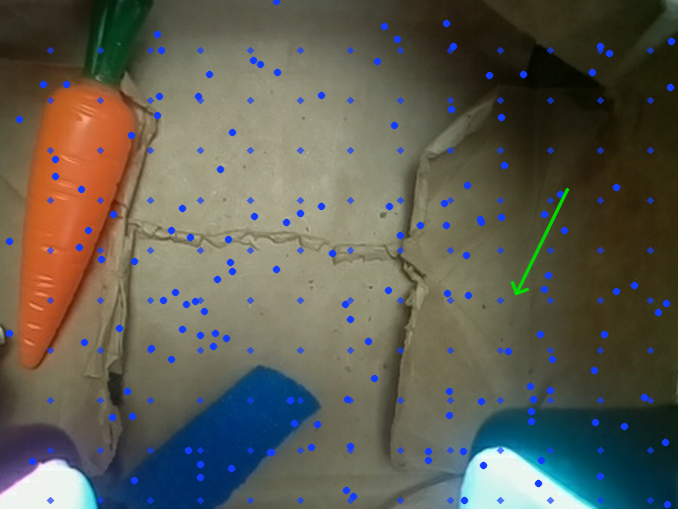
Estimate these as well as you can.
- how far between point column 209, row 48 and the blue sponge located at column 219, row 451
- The estimated distance from the blue sponge located at column 219, row 451 to point column 209, row 48 is 143 mm.
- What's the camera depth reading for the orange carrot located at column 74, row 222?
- The estimated depth of the orange carrot located at column 74, row 222 from the camera is 154 mm.
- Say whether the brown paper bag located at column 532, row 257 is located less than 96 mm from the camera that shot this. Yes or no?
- No
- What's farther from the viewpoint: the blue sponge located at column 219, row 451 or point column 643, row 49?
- Out of the blue sponge located at column 219, row 451 and point column 643, row 49, the one further from the camera is the blue sponge located at column 219, row 451.
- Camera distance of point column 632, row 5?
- Point column 632, row 5 lies at roughly 111 mm from the camera.
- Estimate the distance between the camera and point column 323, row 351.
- Point column 323, row 351 is at a depth of 194 mm.
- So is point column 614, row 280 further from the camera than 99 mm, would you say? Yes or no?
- Yes
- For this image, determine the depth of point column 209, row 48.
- From where the picture was taken, point column 209, row 48 is about 182 mm away.
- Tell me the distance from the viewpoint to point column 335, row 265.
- Point column 335, row 265 appears at a camera distance of 195 mm.
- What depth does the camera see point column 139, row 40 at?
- The distance from the camera to point column 139, row 40 comes out to 176 mm.
